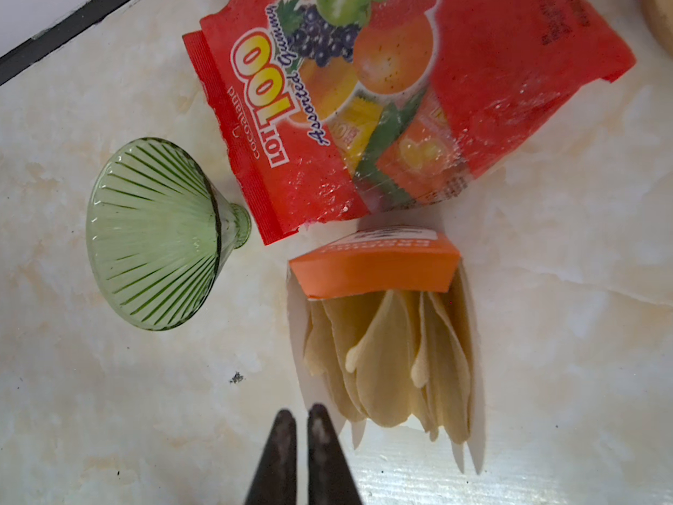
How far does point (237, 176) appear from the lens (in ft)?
0.691

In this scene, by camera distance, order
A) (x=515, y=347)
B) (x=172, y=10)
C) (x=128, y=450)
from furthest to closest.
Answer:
(x=128, y=450) → (x=172, y=10) → (x=515, y=347)

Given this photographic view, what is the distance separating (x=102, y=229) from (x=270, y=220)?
0.325 feet

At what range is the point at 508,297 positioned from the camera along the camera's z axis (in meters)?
0.210

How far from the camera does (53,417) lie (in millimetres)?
347

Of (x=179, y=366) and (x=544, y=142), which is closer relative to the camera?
(x=544, y=142)

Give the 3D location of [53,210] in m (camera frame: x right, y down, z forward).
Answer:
(-0.272, -0.037, 0.319)

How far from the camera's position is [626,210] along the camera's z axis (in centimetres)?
18.9

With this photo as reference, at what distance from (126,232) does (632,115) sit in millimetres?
272

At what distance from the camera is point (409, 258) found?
0.113 metres

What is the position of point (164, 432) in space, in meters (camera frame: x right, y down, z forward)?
(-0.144, 0.138, 0.301)

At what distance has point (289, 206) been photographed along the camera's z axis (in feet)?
0.654

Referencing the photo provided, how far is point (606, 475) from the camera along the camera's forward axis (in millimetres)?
207

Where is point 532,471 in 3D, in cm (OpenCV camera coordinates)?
(10.3, 10.8, 21.7)

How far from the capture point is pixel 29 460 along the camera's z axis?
36.7 centimetres

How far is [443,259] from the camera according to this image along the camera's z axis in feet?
0.363

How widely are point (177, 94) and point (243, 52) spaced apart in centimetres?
10.4

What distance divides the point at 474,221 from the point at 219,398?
0.216m

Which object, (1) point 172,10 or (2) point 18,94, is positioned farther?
(2) point 18,94

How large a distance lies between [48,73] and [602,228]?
0.441 meters

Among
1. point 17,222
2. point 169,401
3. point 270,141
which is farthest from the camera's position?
point 17,222

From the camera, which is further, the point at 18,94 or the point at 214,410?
the point at 18,94

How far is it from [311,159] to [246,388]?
0.172 m
